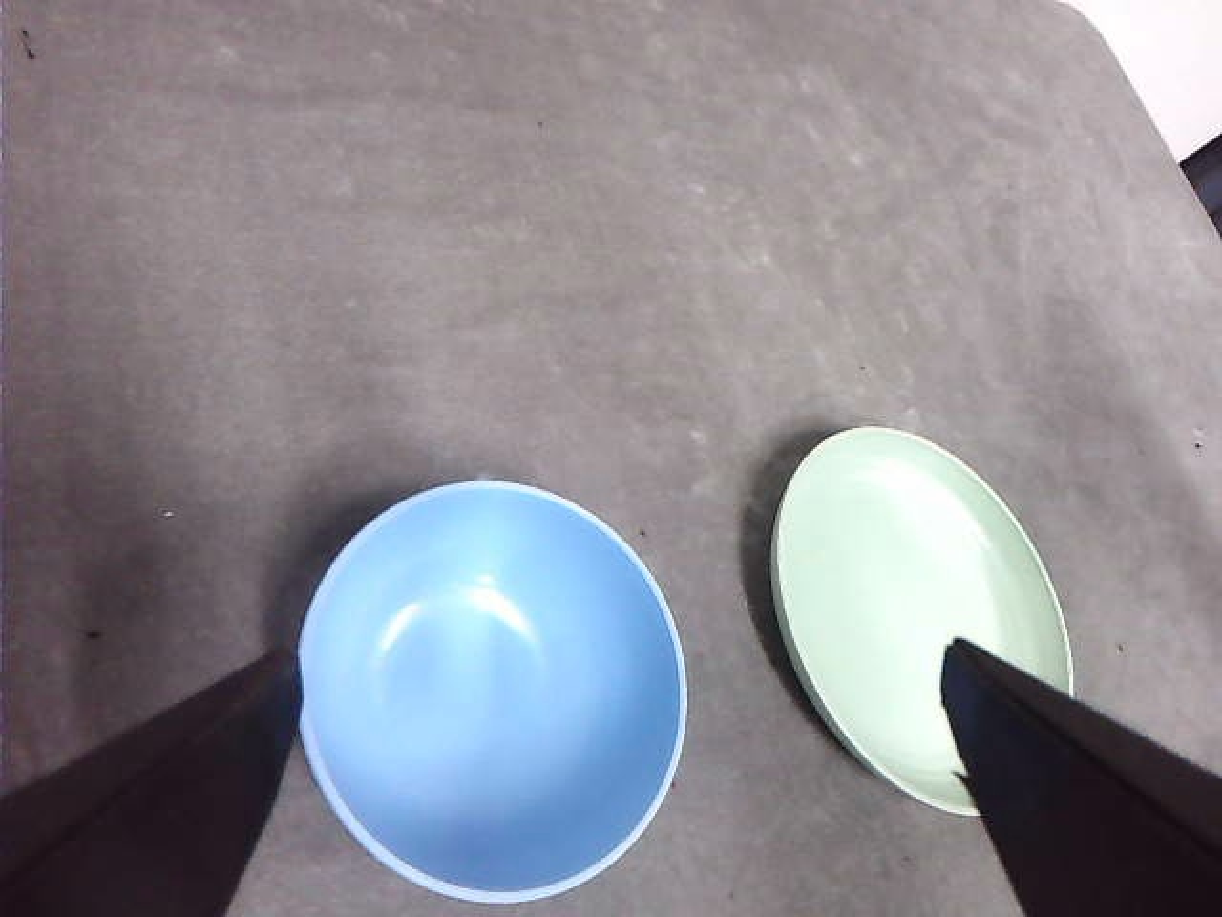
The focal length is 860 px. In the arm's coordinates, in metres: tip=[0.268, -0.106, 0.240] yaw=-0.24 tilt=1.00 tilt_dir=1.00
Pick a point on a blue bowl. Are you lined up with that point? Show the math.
Blue bowl: at (493, 715)
Where the gripper would land if it went straight down: (368, 843)
Offset right in the image ≈ 0.049 m
Offset up in the image ≈ 0.054 m
Image right, in the arm's axes = (cos(yaw), sin(yaw)) = (cos(-0.24), sin(-0.24)) = (0.971, -0.238)
Image up, in the arm's axes = (-sin(yaw), cos(yaw)) = (0.238, 0.971)
Move = offset right × image right + offset up × image up = 0.049 × (0.971, -0.238) + 0.054 × (0.238, 0.971) = (0.060, 0.041) m
Target = tip + move = (0.268, -0.106) + (0.060, 0.041) = (0.328, -0.065) m
Length of the move = √(0.060² + 0.041²) = 0.073 m
Lined up (within 0.02 m)? 0.073 ≥ 0.02, so no
